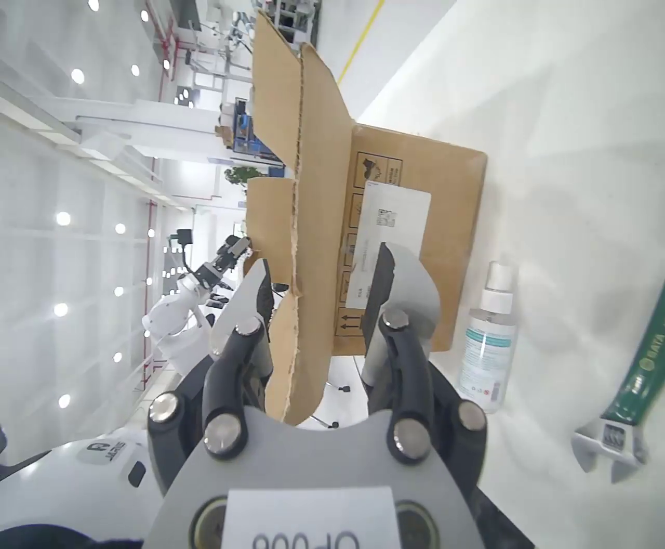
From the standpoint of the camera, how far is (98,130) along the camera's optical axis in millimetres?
4740

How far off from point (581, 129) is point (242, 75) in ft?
21.21

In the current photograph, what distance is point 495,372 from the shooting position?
22.3cm

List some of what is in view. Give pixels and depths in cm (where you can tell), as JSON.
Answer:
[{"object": "white-capped spray bottle", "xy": [489, 343], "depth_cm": 22.2}, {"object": "green-handled adjustable wrench", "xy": [630, 396]}]

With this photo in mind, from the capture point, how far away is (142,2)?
5092 millimetres

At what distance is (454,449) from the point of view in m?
0.06

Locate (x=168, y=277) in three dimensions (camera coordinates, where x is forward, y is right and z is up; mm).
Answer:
(7506, -4668, -391)

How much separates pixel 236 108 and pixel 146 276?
17.823 feet

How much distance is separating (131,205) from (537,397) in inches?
332.51

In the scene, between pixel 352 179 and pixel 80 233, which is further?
pixel 80 233

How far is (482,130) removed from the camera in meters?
0.26

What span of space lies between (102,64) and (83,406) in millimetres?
7133

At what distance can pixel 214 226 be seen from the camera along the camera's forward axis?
6.93 metres

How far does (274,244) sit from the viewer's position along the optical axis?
1.808ft

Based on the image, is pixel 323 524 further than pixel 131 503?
No

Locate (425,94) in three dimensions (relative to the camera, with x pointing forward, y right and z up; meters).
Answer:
(0.362, 0.157, 0.257)

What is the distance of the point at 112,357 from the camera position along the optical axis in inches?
235.05
